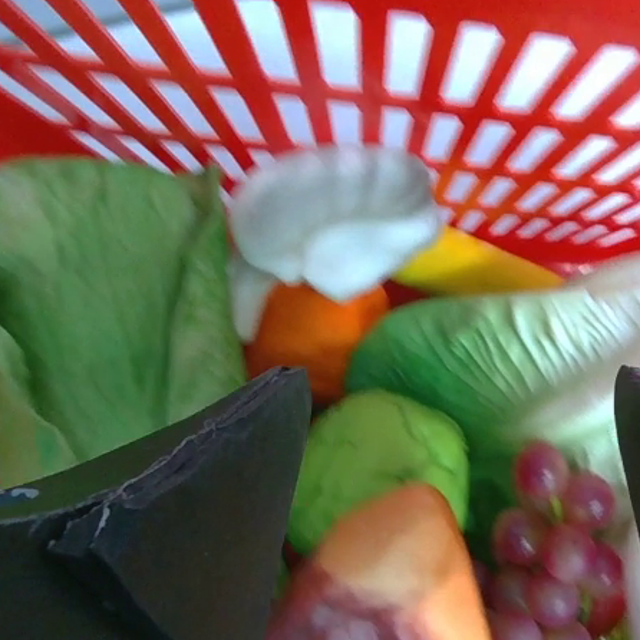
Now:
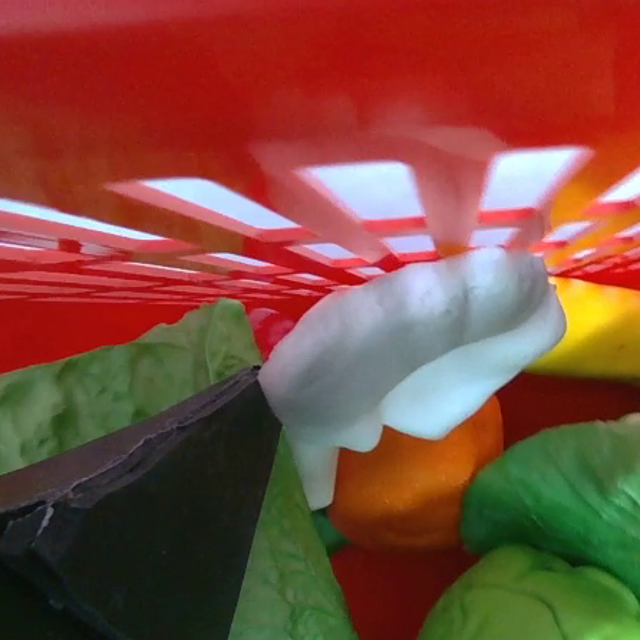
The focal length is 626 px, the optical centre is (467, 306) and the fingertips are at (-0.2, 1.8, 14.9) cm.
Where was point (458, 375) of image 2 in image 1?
[360, 249]
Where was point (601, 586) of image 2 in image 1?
[438, 413]
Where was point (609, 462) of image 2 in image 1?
[454, 321]
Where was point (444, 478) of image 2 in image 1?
[338, 335]
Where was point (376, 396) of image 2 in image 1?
[305, 231]
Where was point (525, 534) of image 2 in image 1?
[390, 383]
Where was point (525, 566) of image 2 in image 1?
[387, 393]
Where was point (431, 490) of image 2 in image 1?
[328, 342]
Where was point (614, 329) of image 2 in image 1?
[481, 266]
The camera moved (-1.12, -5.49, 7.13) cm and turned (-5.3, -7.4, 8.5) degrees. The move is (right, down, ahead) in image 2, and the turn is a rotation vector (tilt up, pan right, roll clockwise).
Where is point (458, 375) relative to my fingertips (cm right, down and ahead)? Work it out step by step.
Same point in image 1: (360, 249)
Lens distortion: small
Corrected for the turn = (360, 249) rotated by (5.3, 7.4, -8.5) degrees = (429, 202)
Disparity in y = 202 - 375 = -173 px
Pixels from centre = 202 - 306 = -104 px
Depth = (focal length * move down - pixels from centre * move ahead) / disparity = (626 * (-5.49) - (-104) * 7.13) / (-173) = (-3436.74 - (-741.52)) / (-173) = -2695.22 / (-173) = 15.6 cm
Right of the camera = (x - centre x) * depth / focal length = (458 - 467) * 15.6 / 626 = -0.2 cm
Down from the camera = (y - centre y) * depth / focal length = (375 - 306) * 15.6 / 626 = 1.7 cm
From the fingertips = (right, down, depth) - fingertips = (-0.2, 1.7, 15.6) - (-0.2, 1.8, 14.9) = (0.0, -0.1, 0.7) cm
Between the fingers? maybe
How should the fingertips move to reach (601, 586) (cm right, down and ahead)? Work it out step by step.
Same point in image 1: (438, 413)
Lens distortion: small
Corrected for the turn = (438, 413) rotated by (5.3, 7.4, -8.5) degrees = (530, 352)
Disparity in y = 352 - 586 = -234 px
Pixels from centre = 352 - 306 = 46 px
Depth = (focal length * move down - pixels from centre * move ahead) / disparity = (626 * (-5.49) - 46 * 7.13) / (-234) = (-3436.74 - 327.98) / (-234) = -3764.72 / (-234) = 16.1 cm
Right of the camera = (x - centre x) * depth / focal length = (601 - 467) * 16.1 / 626 = 3.4 cm
Down from the camera = (y - centre y) * depth / focal length = (586 - 306) * 16.1 / 626 = 7.2 cm
From the fingertips = (right, down, depth) - fingertips = (3.4, 7.2, 16.1) - (-0.2, 1.8, 14.9) = (3.6, 5.4, 1.2) cm
Between the fingers? no
